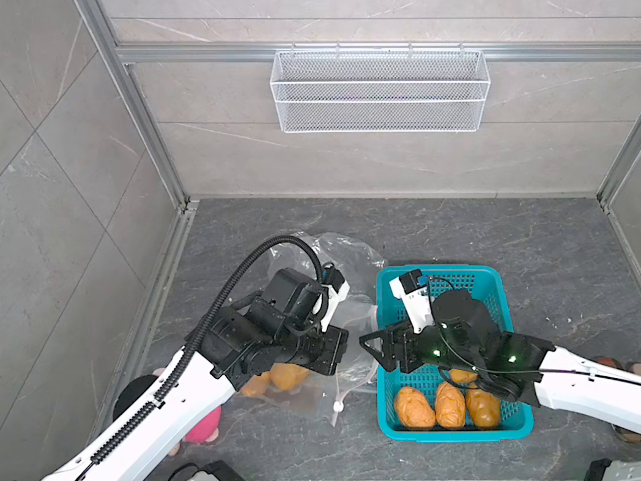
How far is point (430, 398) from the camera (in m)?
0.826
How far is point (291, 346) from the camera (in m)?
0.575
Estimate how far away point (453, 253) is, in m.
1.115
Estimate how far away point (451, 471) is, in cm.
80.3
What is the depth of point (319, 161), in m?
1.183
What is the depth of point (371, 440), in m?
0.831
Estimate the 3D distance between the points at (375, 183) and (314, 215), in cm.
18.9
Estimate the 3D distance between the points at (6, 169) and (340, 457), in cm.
72.7
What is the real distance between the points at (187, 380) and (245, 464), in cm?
44.3
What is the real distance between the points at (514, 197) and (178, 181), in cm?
92.3
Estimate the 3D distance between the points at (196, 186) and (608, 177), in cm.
113.6
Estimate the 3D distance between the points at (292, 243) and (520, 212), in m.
0.804
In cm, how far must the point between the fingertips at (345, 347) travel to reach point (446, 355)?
17.6
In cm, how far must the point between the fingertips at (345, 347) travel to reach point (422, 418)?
21.7
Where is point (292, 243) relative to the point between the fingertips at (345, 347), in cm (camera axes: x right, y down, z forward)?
-6.1, -17.3, -14.4
